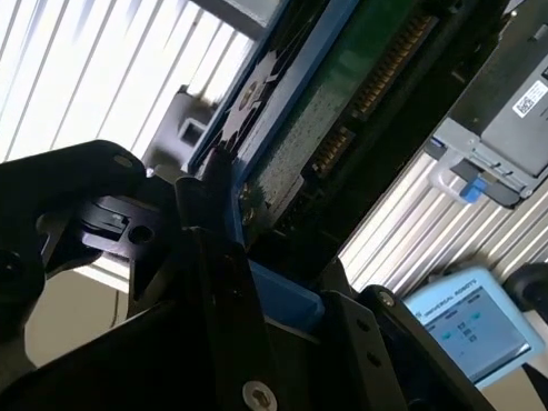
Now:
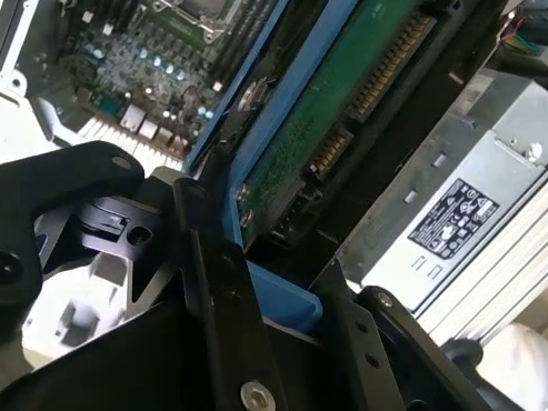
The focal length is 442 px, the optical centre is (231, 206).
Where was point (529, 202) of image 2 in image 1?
out of view
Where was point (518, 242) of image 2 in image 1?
out of view
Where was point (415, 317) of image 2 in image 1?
[538, 182]
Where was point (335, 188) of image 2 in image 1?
moved
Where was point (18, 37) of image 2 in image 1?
out of view
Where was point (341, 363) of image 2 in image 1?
on the gripper
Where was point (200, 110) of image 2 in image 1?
out of view
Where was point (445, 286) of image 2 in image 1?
out of view
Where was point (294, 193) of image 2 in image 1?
moved
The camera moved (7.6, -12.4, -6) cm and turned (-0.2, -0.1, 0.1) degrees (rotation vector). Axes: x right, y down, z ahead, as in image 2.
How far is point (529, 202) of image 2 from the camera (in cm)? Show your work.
Same point in image 1: out of view, so can't triangulate
Estimated depth ≈ 36.8 cm
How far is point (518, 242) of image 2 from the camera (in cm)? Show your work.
Same point in image 1: out of view, so can't triangulate
Estimated depth ≈ 38.5 cm
